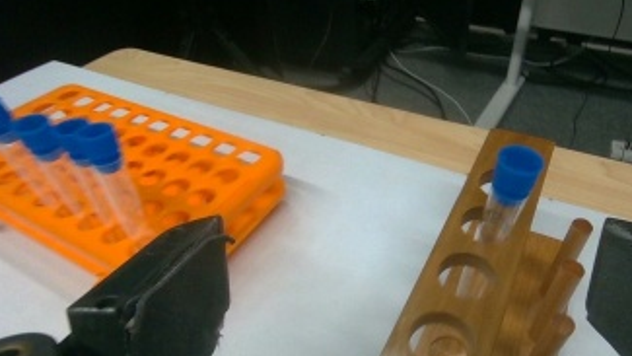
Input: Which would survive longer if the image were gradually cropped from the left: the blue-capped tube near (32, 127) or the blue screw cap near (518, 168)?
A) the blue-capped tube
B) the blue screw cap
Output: B)
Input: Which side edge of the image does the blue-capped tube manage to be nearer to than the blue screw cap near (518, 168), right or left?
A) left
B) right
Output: A)
